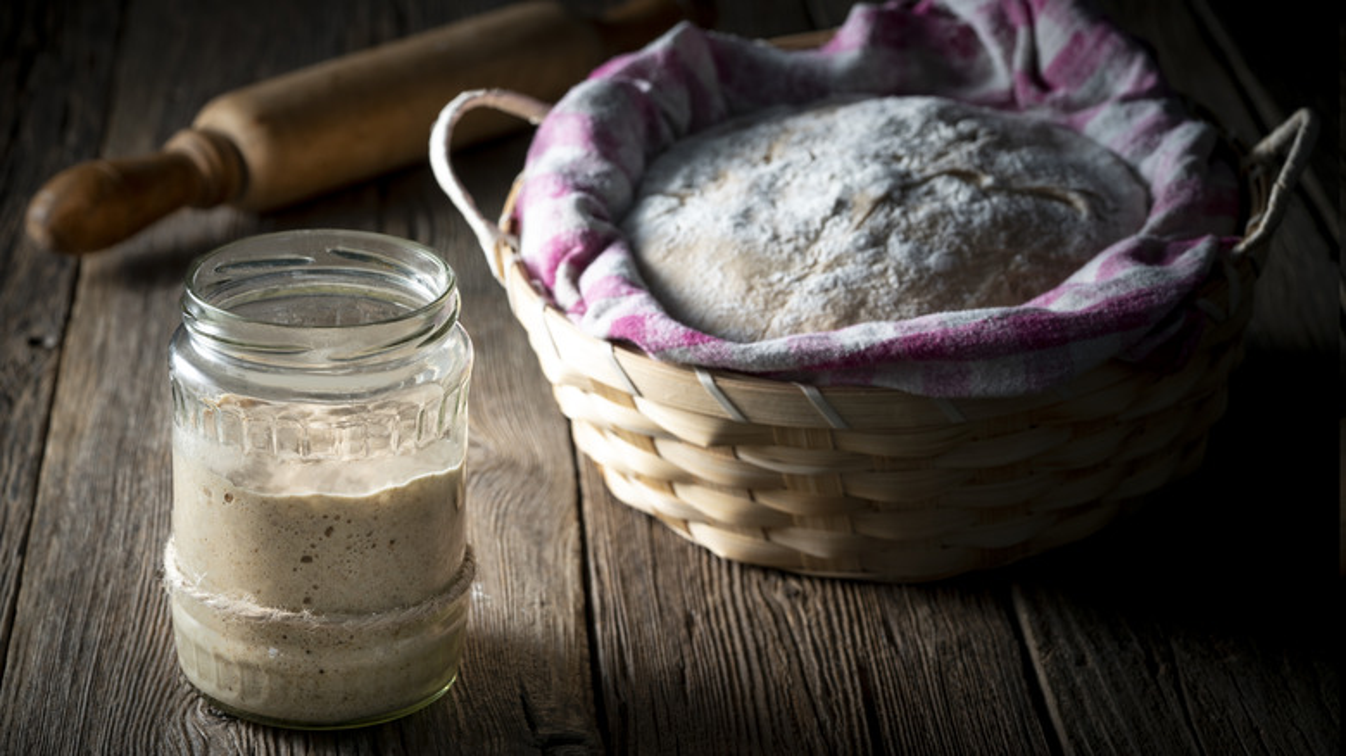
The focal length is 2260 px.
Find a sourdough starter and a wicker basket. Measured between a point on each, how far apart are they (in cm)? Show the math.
Sourdough starter: pixel (320, 584), depth ~ 66.9 cm
Wicker basket: pixel (887, 442), depth ~ 71.9 cm
Gap across the image ~ 17.8 cm
Depth gap = 71.9 - 66.9 = 5.0 cm
Total distance = sqrt(gap across the image**2 + depth gap**2) = sqrt(17.8**2 + 5.0**2) = 18.5 cm
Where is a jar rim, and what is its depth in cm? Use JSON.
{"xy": [320, 297], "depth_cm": 68.3}
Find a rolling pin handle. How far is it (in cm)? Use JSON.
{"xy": [133, 192], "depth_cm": 96.6}
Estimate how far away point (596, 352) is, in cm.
73.3
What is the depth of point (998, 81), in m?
0.91
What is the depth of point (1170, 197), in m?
0.80
